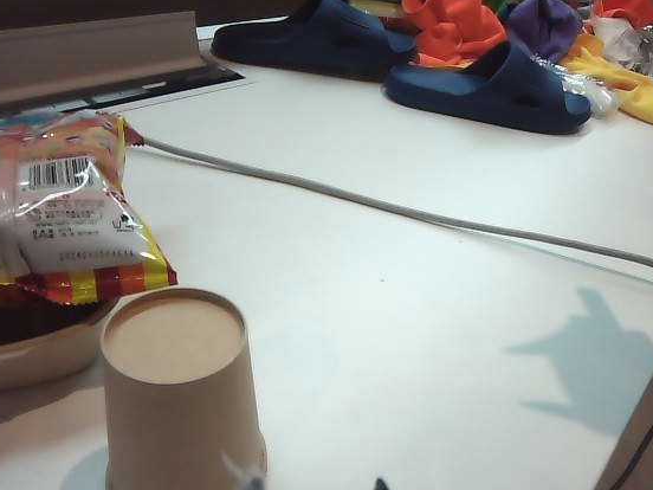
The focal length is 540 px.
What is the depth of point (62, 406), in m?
0.288
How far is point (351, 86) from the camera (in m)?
0.722
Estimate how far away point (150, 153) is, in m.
0.507
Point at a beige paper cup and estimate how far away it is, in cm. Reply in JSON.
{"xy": [179, 388], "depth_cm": 19.1}
